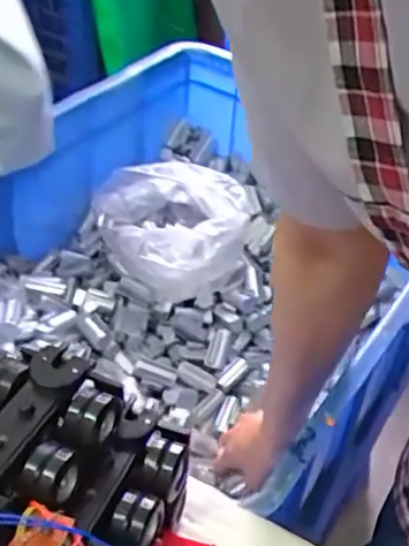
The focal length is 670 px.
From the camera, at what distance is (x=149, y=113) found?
93.8 centimetres

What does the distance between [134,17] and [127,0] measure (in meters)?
0.044

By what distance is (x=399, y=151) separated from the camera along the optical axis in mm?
245

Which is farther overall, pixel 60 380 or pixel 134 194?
pixel 134 194

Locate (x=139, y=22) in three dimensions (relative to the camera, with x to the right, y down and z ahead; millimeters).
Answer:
(-169, -659, 1779)

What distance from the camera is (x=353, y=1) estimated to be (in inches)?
9.37

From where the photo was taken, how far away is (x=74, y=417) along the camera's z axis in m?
0.347

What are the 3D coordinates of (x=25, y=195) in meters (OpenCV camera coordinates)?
(-0.218, -0.095, 0.832)

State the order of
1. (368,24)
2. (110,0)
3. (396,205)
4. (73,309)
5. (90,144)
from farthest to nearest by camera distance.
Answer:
(110,0), (90,144), (73,309), (396,205), (368,24)

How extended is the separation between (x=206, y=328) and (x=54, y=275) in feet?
0.662

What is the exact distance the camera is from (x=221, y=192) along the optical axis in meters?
0.815

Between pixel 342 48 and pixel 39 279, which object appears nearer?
pixel 342 48

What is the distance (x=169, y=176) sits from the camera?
0.834 m

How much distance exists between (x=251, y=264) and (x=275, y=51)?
616 mm

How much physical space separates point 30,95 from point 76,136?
33.4 cm

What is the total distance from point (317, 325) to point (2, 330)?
0.370 meters

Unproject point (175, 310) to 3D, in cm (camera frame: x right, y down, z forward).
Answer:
(-3.5, 4.6, 82.6)

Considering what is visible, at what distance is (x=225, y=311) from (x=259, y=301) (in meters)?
0.046

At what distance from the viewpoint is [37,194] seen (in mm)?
851

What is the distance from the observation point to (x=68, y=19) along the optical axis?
1.656 m

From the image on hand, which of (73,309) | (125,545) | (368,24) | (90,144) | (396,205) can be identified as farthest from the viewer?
(90,144)

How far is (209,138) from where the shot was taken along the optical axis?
99.4 centimetres
